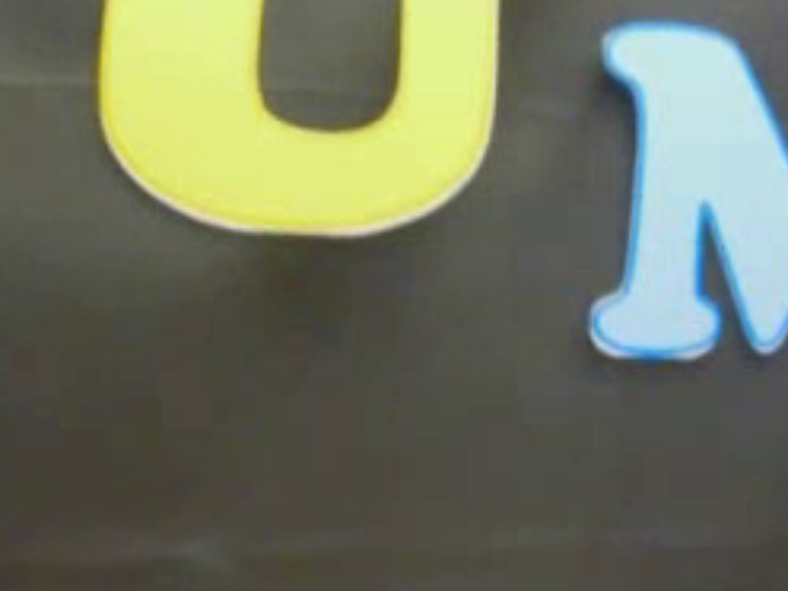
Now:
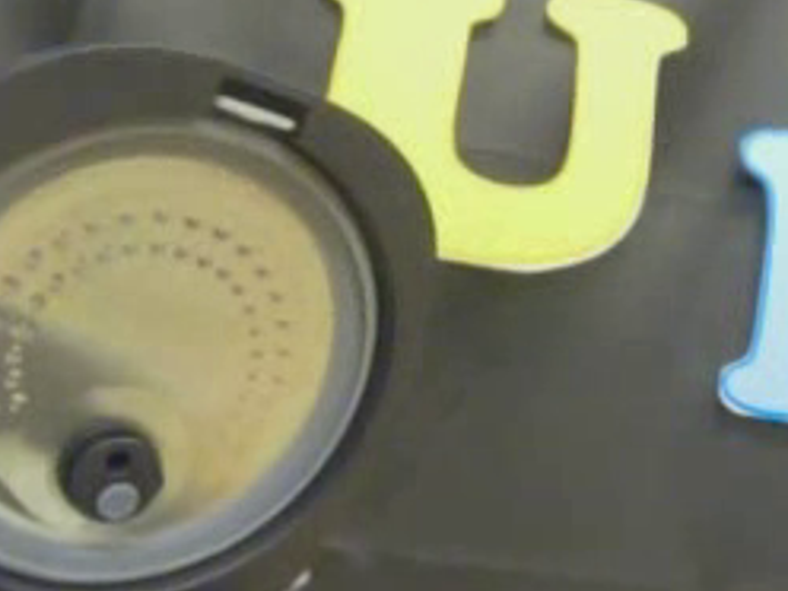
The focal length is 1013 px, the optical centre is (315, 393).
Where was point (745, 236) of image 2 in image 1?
[612, 151]
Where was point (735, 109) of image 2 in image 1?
[594, 3]
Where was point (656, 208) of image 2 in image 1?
[506, 135]
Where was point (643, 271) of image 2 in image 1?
[497, 205]
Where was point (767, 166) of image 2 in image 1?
[634, 68]
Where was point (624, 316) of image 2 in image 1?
[479, 258]
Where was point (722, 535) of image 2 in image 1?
[604, 491]
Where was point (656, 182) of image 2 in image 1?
[505, 106]
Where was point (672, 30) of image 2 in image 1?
out of view
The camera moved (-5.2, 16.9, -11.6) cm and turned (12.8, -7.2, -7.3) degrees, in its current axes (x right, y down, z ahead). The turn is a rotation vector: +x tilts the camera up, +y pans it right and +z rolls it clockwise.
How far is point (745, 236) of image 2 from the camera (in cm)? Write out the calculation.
In image 1: (612, 151)
Lens distortion: too large to triangulate
Estimated depth ~ 91.6 cm
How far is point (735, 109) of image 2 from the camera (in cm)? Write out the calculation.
In image 1: (594, 3)
Lens distortion: too large to triangulate
Estimated depth ~ 92.2 cm
